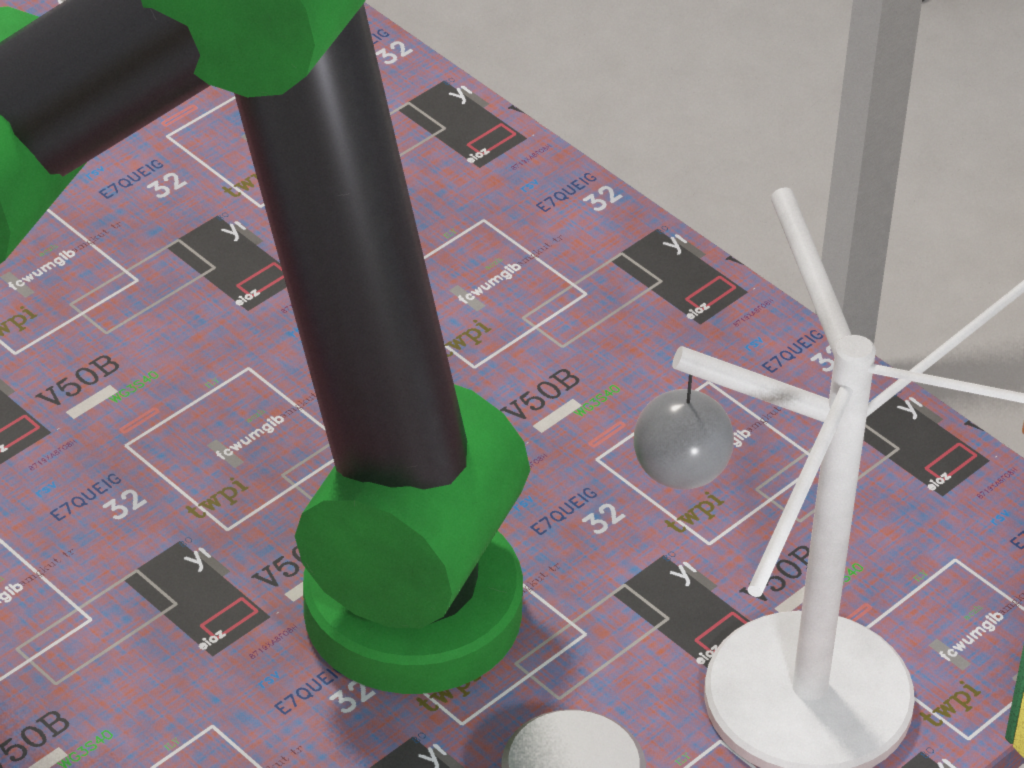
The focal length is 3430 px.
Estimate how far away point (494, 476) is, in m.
2.04
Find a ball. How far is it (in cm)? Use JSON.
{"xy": [683, 439], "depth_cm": 190.7}
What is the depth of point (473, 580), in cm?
209.1
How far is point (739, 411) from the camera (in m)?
2.27
